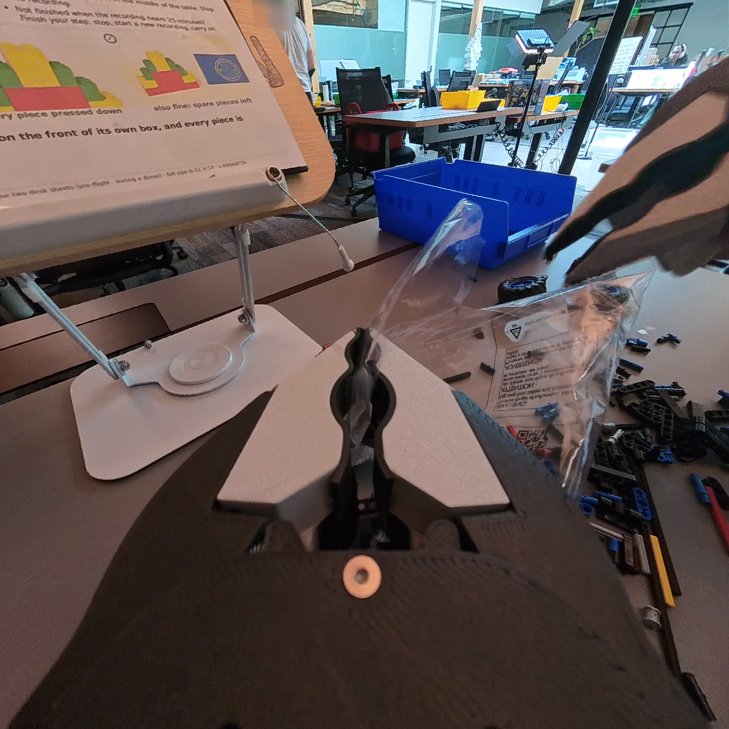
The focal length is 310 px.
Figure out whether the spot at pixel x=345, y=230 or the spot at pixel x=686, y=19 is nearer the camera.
In the comparison between the spot at pixel x=686, y=19 and the spot at pixel x=345, y=230, the closer to the camera is the spot at pixel x=345, y=230.

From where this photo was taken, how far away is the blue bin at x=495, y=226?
The blue bin at x=495, y=226 appears at a camera distance of 44.2 cm.

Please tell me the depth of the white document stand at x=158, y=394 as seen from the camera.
The white document stand at x=158, y=394 is at a depth of 30.0 cm.

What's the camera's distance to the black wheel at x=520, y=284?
From the lens, the black wheel at x=520, y=284 is about 40.1 cm away.

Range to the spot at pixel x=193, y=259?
The spot at pixel x=193, y=259 is at a depth of 229.5 cm.

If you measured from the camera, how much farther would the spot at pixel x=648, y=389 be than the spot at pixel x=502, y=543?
The spot at pixel x=648, y=389 is farther from the camera than the spot at pixel x=502, y=543 by 23.3 cm.

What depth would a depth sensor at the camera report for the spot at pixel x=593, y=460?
The distance between the lens and the spot at pixel x=593, y=460 is 24.0 cm.

